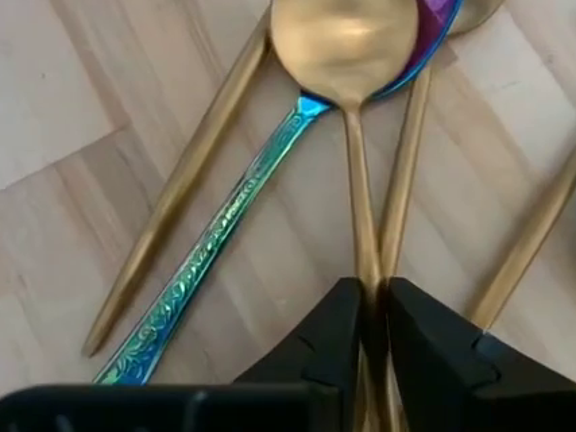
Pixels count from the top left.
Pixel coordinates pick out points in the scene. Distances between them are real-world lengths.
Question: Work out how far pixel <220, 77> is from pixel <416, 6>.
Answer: 2.3 in

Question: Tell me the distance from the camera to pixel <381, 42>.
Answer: 4.5 in

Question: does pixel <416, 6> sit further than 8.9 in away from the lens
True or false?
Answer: False

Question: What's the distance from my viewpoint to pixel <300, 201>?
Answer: 4.7 in

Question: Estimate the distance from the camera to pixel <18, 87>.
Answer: 5.1 in

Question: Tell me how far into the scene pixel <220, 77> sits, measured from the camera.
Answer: 5.0 in

